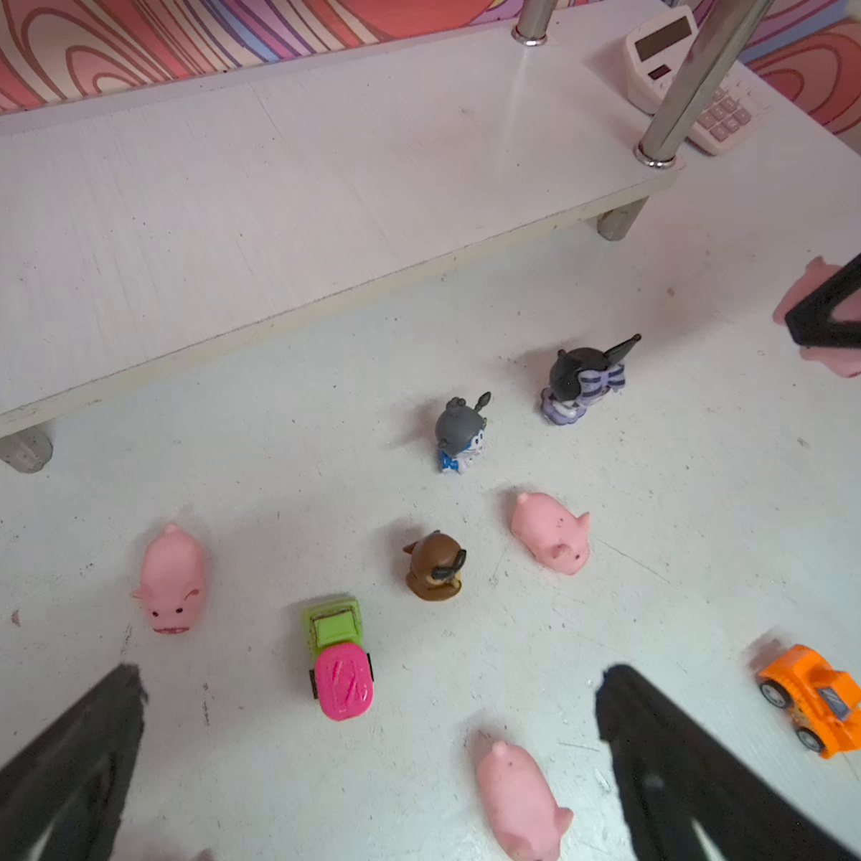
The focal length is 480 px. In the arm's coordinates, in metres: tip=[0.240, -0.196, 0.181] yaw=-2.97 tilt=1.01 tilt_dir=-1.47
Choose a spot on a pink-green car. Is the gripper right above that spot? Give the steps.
Pink-green car: at (339, 664)
Spot straight below the gripper: (336, 712)
Offset right in the picture ≈ 0.000 m
Offset up in the picture ≈ 0.018 m
Picture right, in the arm's axes = (cos(yaw), sin(yaw)) = (cos(-2.97), sin(-2.97)) = (-0.985, -0.171)
Picture up, in the arm's axes = (-sin(yaw), cos(yaw)) = (0.171, -0.985)
Move = offset right * picture right + offset up * picture up = 0.000 * (-0.985, -0.171) + 0.018 * (0.171, -0.985) = (0.003, -0.018) m
Target = tip + move = (0.240, -0.196) + (0.003, -0.018) = (0.243, -0.214) m
Length of the move = sqrt(0.003^2 + (-0.018)^2) = 0.018 m
Lined up (within 0.02 m)? 0.018 < 0.02, so yes
